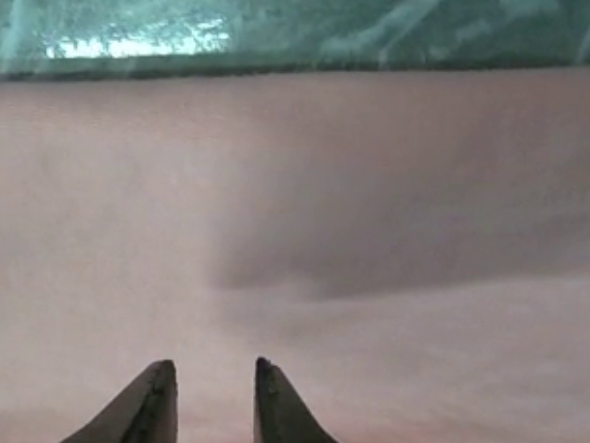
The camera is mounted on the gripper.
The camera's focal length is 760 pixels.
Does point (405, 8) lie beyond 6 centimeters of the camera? yes
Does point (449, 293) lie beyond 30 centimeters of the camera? no
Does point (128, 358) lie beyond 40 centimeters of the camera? no
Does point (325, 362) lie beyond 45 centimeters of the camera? no
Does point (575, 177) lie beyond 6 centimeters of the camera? yes
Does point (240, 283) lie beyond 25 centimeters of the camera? no
